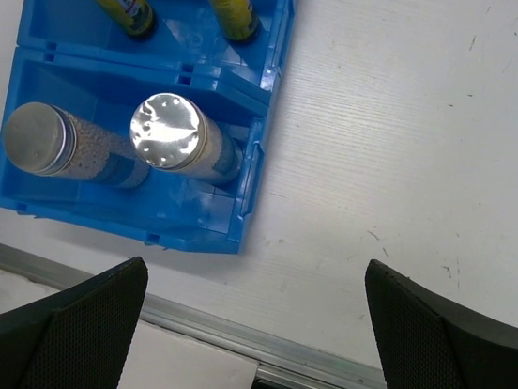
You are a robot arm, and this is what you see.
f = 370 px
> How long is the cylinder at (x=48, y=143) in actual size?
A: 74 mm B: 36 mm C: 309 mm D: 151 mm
D: 151 mm
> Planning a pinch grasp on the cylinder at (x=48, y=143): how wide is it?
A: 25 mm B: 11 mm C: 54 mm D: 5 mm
C: 54 mm
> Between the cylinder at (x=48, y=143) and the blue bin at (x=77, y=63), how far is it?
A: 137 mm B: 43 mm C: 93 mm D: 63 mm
C: 93 mm
